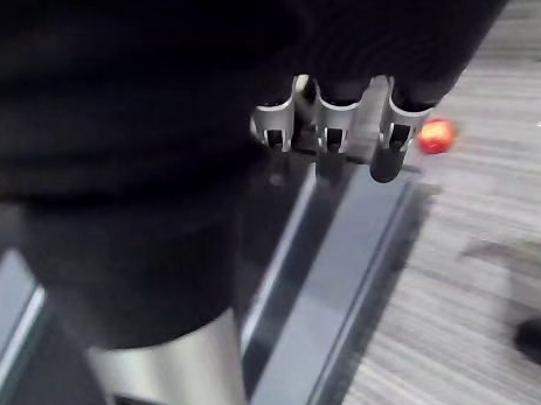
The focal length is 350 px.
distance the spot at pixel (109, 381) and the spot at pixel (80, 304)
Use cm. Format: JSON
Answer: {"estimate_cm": 2.2}
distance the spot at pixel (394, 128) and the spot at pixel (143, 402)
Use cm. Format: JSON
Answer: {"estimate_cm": 12.9}
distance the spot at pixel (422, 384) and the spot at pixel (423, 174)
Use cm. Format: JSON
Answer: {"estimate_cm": 37.1}
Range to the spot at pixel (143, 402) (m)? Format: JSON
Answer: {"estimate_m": 0.073}
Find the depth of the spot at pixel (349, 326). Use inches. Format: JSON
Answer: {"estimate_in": 19.9}
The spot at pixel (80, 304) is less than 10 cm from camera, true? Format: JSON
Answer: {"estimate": true}
